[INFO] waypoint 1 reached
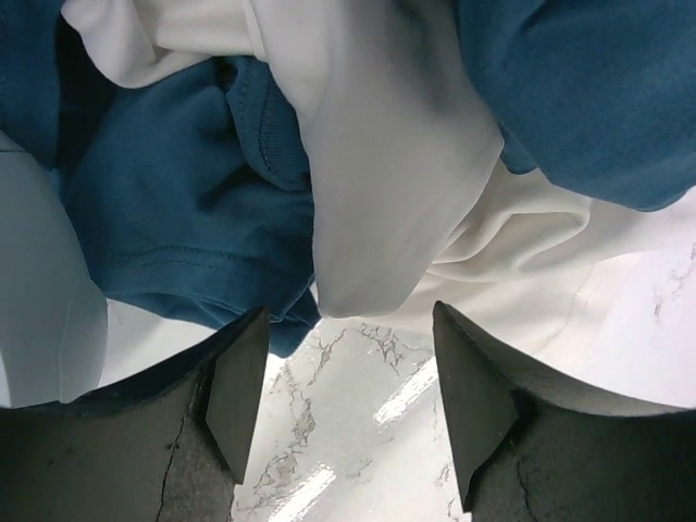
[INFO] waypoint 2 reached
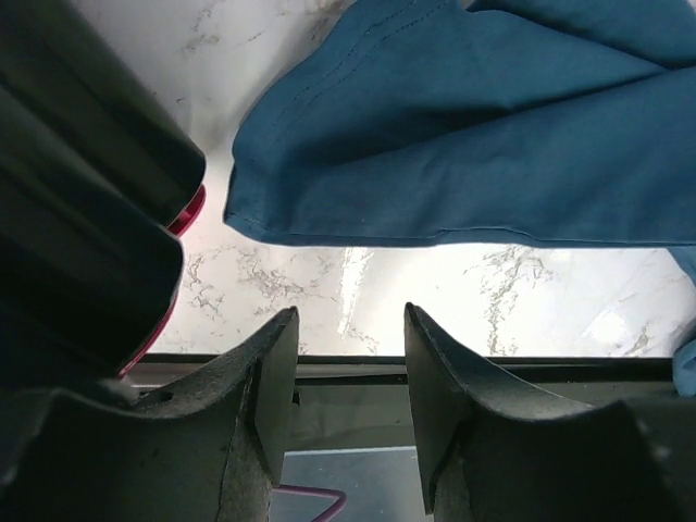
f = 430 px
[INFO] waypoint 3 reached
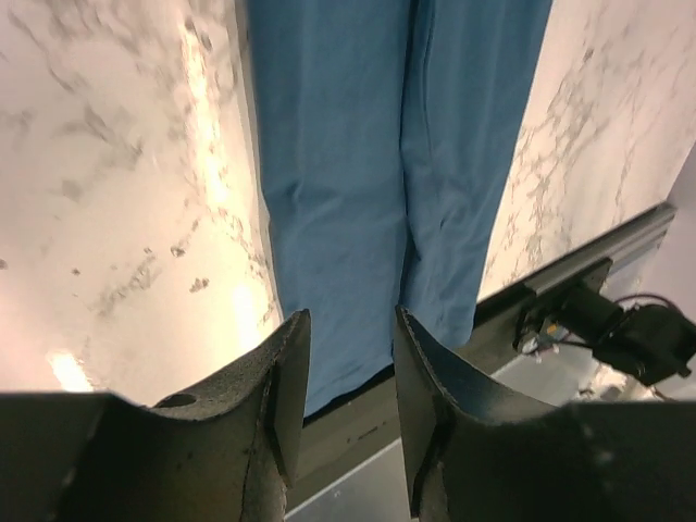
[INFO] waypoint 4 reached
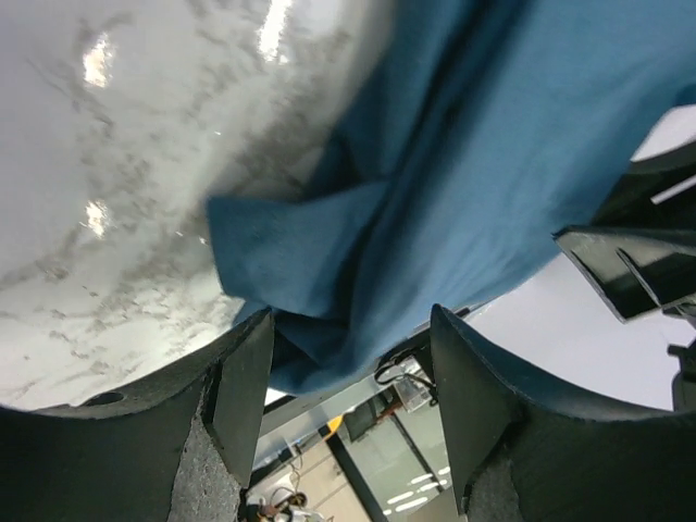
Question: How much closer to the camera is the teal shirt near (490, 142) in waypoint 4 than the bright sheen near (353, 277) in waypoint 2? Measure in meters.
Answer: 0.156

